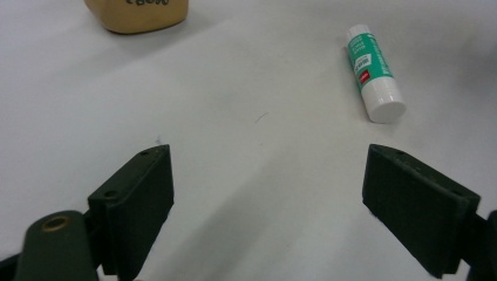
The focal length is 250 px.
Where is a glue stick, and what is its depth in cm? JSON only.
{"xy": [376, 84], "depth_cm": 19.1}
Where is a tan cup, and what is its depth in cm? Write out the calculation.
Pixel: (128, 16)
Edges: (96, 16), (185, 16)
Size in the image = 185 - 96 = 89 px
Real size ≈ 7.2 cm
Distance = focal length · real size / size in the image = 250 · 7.2 / 89 = 20.2 cm
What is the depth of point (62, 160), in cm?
14.8
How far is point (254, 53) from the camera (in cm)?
22.8
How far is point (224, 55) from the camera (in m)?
0.220
